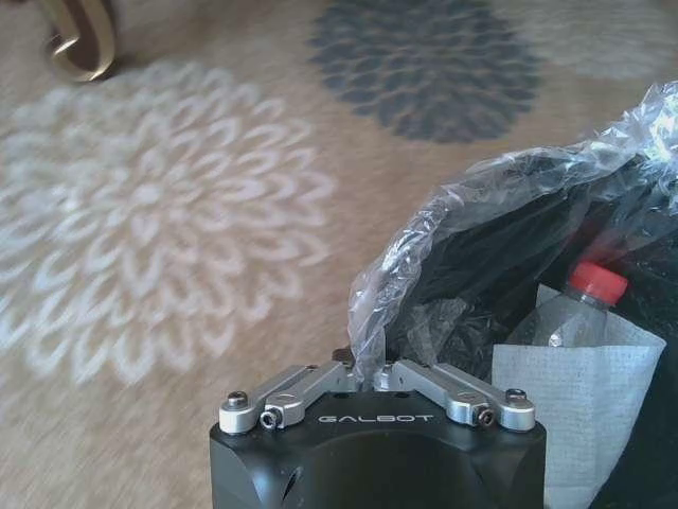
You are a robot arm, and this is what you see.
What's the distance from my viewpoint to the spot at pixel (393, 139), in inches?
22.8 inches.
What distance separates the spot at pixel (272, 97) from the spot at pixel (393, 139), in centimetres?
18.1 centimetres.
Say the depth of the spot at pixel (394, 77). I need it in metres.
0.631 metres.
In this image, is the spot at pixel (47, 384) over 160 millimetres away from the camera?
Yes.
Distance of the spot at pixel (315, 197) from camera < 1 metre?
Yes.
